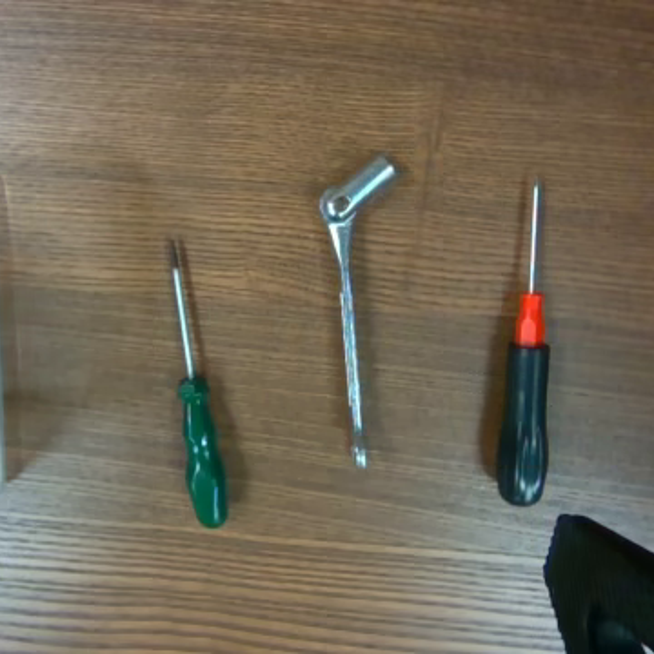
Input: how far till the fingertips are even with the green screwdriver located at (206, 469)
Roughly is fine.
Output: Close to 152 millimeters.
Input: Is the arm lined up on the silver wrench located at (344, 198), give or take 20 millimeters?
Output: No
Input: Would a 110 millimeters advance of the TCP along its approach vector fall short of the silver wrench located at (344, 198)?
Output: Yes
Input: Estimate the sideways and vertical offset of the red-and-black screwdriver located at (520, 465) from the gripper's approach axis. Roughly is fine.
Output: The in-plane displacement from the gripper axis to the red-and-black screwdriver located at (520, 465) amounts to 116 millimeters right and 98 millimeters down.
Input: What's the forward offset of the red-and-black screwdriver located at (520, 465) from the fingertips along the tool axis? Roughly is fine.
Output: It's 145 millimeters.
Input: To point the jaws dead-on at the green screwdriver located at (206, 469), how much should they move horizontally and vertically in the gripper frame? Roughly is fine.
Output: The in-plane displacement from the gripper axis to the green screwdriver located at (206, 469) amounts to 28 millimeters left and 106 millimeters down.
